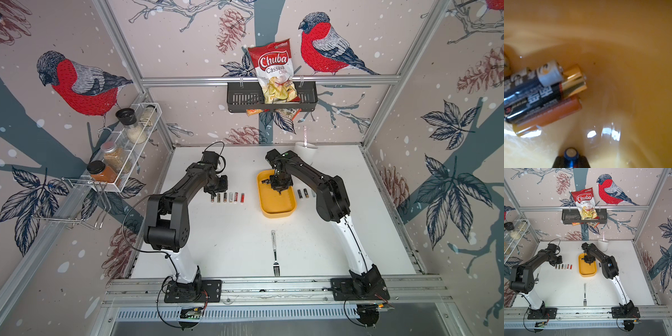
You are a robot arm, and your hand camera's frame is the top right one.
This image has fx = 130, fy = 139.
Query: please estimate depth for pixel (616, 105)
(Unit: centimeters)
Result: 8.5 centimeters.
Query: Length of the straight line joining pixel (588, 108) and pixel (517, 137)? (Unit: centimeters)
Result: 5.3 centimeters.
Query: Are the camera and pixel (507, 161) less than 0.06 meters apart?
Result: No.
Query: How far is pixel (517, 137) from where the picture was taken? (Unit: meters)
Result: 0.082 meters.
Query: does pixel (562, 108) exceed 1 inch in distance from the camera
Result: Yes.
